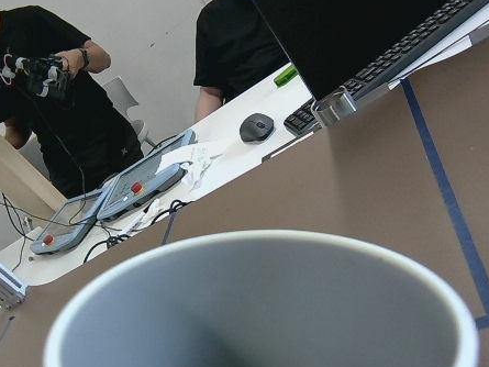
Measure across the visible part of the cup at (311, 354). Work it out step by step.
Actual size ≈ 8.8 cm
Opposite edges: (44, 354), (478, 354)
Apparent size = 478 − 44 = 434 px
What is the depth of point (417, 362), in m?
0.117
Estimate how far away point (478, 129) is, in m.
0.503
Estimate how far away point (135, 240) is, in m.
0.871
